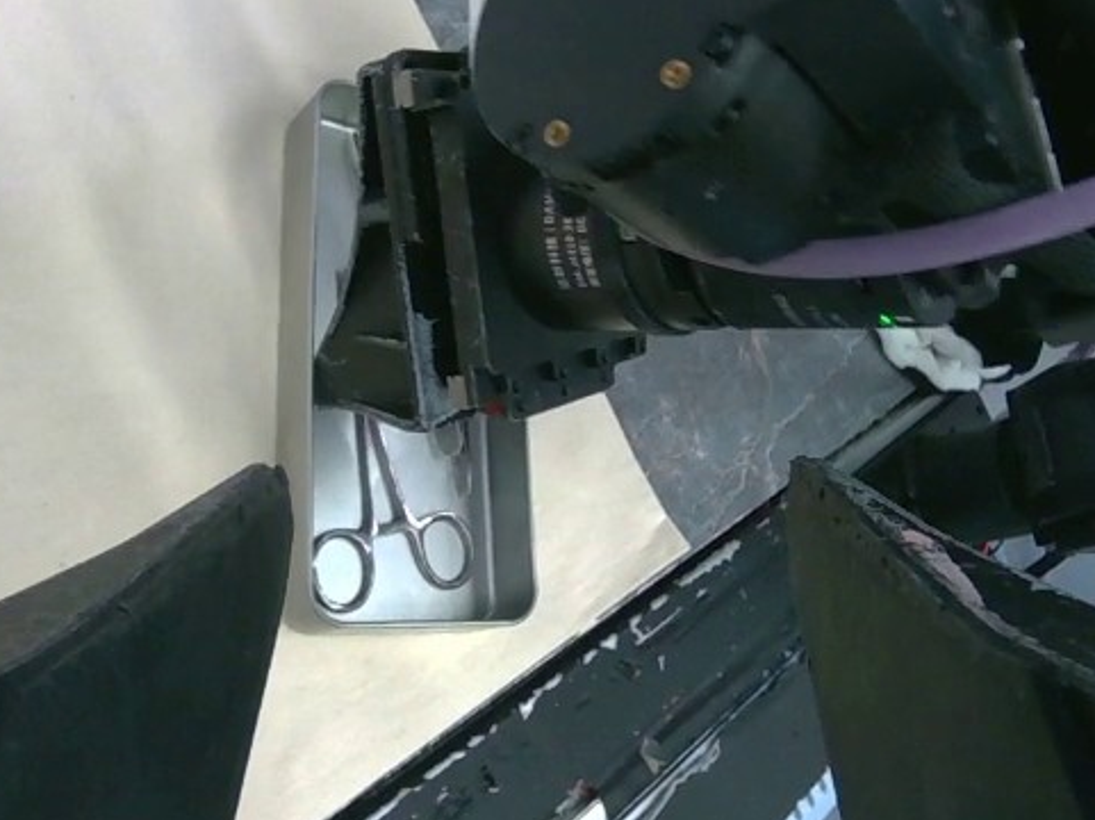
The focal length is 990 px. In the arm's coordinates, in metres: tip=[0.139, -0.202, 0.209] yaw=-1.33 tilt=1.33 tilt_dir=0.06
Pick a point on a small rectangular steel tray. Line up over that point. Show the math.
Small rectangular steel tray: at (463, 463)
Going straight down, the gripper lands at: (154, 630)
Offset right in the image ≈ 0.107 m
Offset up in the image ≈ 0.071 m
Image right, in the arm's axes = (cos(yaw), sin(yaw)) = (cos(-1.33), sin(-1.33)) = (0.238, -0.971)
Image up, in the arm's axes = (-sin(yaw), cos(yaw)) = (0.971, 0.238)
Move = offset right × image right + offset up × image up = 0.107 × (0.238, -0.971) + 0.071 × (0.971, 0.238) = (0.094, -0.087) m
Goal = tip + move = (0.139, -0.202) + (0.094, -0.087) = (0.233, -0.289) m
Distance to move = √(0.094² + (-0.087)²) = 0.128 m
Lined up before the move (within 0.02 m)? 0.128 ≥ 0.02, so no
